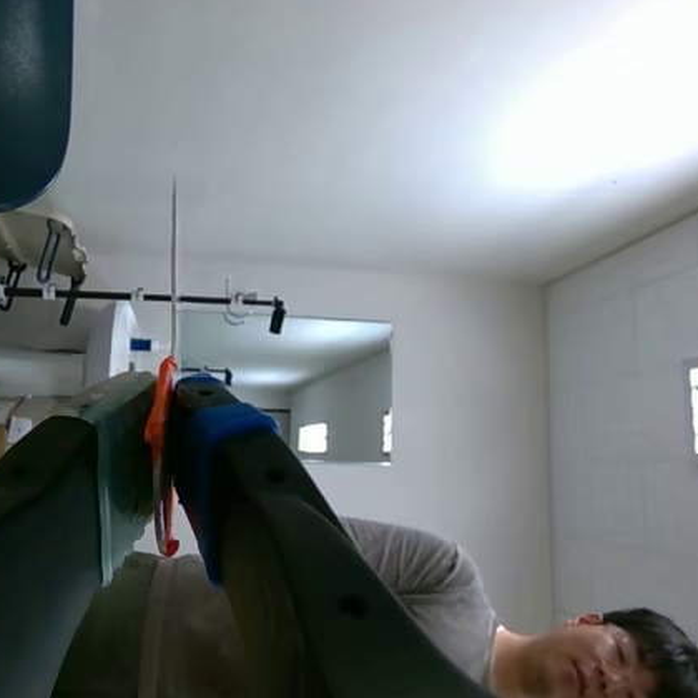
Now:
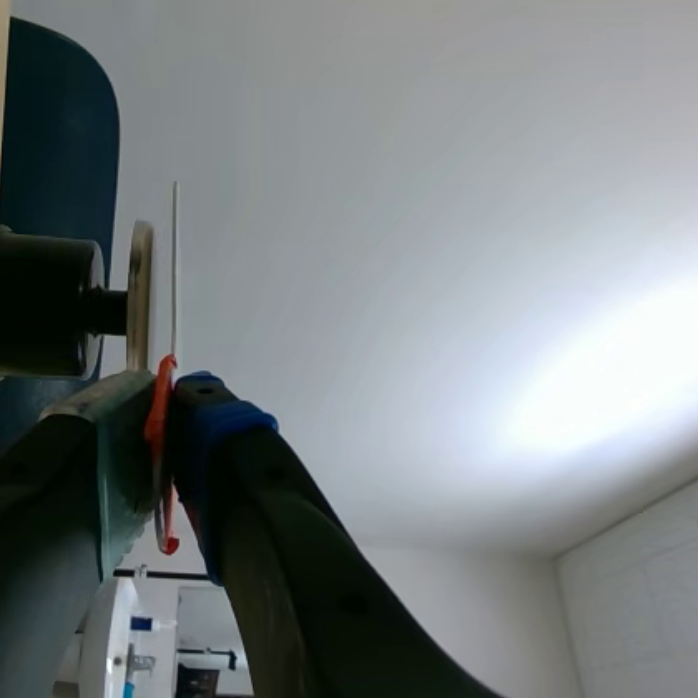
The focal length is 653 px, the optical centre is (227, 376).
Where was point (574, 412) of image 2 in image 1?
[600, 128]
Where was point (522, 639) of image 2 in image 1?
[503, 359]
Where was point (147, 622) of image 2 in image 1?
[146, 343]
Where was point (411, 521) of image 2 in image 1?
[409, 246]
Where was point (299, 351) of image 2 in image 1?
[304, 51]
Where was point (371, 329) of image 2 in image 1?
[388, 23]
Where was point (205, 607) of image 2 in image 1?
[201, 331]
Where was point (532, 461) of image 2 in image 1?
[544, 183]
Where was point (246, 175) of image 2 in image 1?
out of view
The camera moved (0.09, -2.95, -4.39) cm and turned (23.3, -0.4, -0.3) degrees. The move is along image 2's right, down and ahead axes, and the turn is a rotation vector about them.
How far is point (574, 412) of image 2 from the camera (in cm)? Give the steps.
Same point in image 1: (600, 128)
Lens distortion: small
Without the rotation = (600, 128) rotated by (-23.3, 0.4, 0.3) degrees = (583, 406)
Shift in x = 583 - 574 = 9 px, too small to triangulate
Estimated depth ~ 168.4 cm
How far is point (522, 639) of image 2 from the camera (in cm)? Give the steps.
Same point in image 1: (503, 359)
Lens distortion: small
Without the rotation = (503, 359) rotated by (-23.3, 0.4, 0.3) degrees = (529, 639)
Shift in x = 529 - 522 = 7 px, too small to triangulate
Estimated depth ~ 247.3 cm
